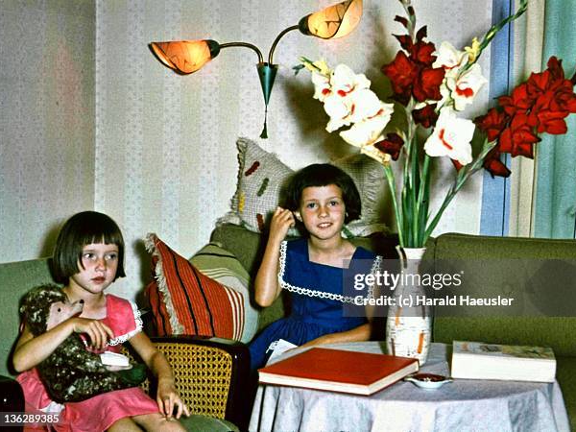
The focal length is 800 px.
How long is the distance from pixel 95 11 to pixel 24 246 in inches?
45.1

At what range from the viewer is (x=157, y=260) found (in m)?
2.46

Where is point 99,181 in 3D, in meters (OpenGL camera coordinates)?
(-0.80, 0.14, -3.38)

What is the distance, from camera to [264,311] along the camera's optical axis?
2.84 m

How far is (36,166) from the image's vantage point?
2.77 metres

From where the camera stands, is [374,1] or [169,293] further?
[374,1]

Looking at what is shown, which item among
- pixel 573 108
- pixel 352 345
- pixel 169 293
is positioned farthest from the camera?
pixel 169 293

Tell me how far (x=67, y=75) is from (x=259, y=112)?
0.75 m

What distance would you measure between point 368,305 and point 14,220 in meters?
1.18

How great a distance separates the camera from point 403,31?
301 cm

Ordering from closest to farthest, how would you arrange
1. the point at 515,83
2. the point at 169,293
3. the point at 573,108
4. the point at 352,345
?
the point at 573,108 < the point at 352,345 < the point at 169,293 < the point at 515,83

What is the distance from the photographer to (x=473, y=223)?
301 centimetres

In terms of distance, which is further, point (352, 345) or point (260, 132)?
point (260, 132)

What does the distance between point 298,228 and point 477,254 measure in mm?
642

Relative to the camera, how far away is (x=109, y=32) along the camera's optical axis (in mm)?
3344

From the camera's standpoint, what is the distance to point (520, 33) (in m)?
2.88

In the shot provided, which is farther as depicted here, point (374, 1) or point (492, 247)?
point (374, 1)

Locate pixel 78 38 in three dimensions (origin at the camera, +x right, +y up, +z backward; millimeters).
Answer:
(-826, 697, -3162)

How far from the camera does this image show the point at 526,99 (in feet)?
5.67

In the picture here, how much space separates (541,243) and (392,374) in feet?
3.59

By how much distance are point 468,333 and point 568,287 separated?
34 centimetres

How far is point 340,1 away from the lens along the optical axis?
3.07 metres

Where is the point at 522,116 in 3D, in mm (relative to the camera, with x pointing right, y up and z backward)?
(508, 215, -1736)
